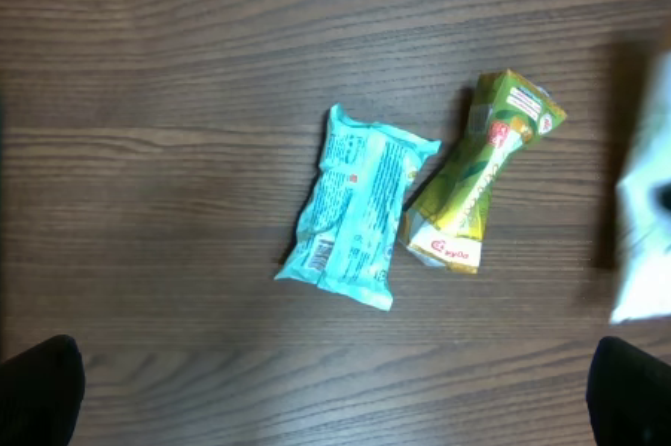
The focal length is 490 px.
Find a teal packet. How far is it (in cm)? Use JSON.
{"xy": [374, 156], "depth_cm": 32.6}
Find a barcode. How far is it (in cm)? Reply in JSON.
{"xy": [323, 244], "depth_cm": 32.8}
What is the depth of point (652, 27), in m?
0.363
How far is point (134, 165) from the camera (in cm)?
34.3
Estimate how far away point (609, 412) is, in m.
0.081
